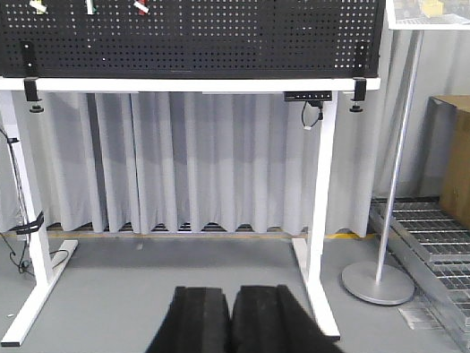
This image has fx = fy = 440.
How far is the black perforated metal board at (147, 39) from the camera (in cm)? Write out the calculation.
True size ≈ 98.6 cm
Endpoints: (0, 39), (379, 39)
Apparent size = 379 - 0 = 379 px
Depth = focal length × true size / apparent size = 440 × 98.6 / 379 = 114.5 cm
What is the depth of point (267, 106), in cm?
191.4
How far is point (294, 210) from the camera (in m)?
2.11
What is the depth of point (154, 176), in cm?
205.3
